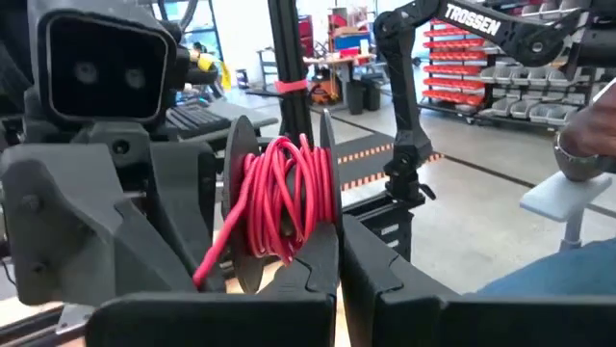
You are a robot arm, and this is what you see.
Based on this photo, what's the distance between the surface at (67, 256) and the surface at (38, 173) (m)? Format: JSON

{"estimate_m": 0.032}

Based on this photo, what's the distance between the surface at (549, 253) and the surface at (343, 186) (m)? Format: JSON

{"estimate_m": 1.344}

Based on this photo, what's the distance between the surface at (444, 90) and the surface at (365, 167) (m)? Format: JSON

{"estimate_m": 1.664}

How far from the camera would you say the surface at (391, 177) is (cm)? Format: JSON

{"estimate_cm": 71.9}

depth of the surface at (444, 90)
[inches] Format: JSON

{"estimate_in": 142.3}

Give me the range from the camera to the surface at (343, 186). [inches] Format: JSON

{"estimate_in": 96.6}

